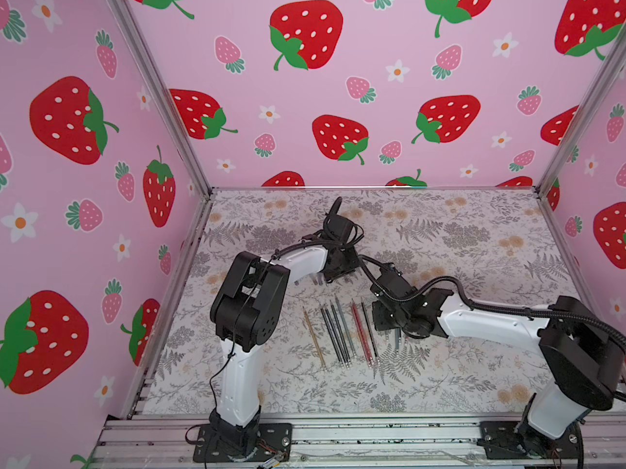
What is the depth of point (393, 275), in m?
0.692
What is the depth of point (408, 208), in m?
1.193
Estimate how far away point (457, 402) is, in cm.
80.9
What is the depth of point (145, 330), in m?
0.942
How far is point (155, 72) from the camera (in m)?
0.923
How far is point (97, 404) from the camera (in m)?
0.763
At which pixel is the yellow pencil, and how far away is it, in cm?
(307, 318), 94.1 cm
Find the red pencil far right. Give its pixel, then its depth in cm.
(366, 347), 88.7 cm
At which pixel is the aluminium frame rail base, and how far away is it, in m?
(138, 452), 0.758 m
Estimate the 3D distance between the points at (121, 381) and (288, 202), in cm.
66.3
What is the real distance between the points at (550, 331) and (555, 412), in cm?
19.1
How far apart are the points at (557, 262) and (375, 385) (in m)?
0.652
